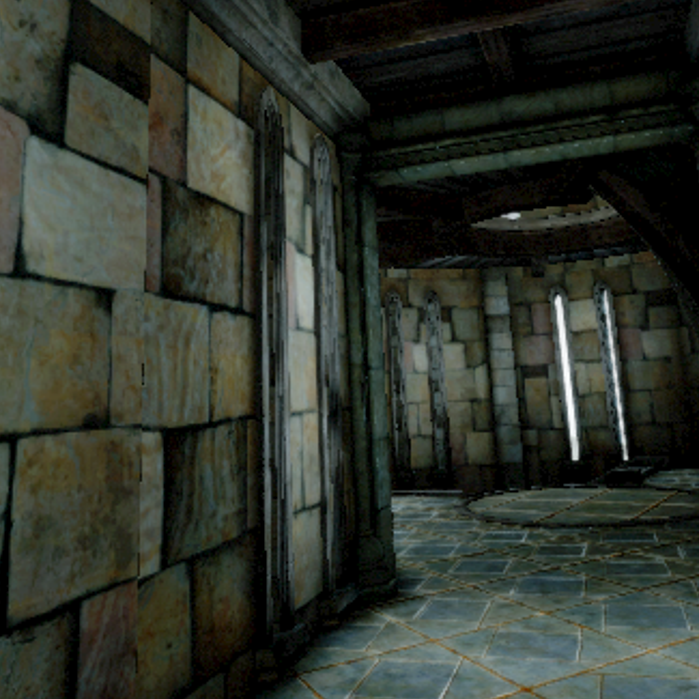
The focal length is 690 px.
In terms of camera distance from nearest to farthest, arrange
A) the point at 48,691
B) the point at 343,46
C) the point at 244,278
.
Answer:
1. the point at 48,691
2. the point at 244,278
3. the point at 343,46

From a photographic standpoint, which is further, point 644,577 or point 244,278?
point 644,577

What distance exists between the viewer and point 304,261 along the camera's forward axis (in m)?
5.21

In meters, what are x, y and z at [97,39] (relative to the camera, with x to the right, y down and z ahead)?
(-1.17, -1.44, 3.07)

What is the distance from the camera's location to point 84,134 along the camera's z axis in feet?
9.77

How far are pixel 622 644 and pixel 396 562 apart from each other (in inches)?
113

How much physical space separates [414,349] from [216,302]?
10241mm

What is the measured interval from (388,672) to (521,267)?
11.3 m

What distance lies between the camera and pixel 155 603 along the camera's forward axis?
133 inches

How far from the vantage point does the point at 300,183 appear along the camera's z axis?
521 cm

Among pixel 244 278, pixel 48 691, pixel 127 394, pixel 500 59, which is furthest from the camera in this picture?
pixel 500 59

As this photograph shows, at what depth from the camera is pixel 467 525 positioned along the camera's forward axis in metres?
8.72

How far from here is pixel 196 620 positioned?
3.69 metres

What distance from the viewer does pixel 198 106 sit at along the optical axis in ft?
12.7

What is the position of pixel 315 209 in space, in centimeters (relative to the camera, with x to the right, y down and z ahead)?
(-27, -113, 538)

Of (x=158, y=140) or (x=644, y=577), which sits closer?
(x=158, y=140)

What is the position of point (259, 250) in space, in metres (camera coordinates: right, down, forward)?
(-0.58, -0.66, 4.44)

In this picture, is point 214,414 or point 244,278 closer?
point 214,414

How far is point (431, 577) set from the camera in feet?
21.0

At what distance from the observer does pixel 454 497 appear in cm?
1112

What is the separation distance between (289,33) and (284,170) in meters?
0.99

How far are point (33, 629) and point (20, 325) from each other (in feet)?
3.55

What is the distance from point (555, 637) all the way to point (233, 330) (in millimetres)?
2848
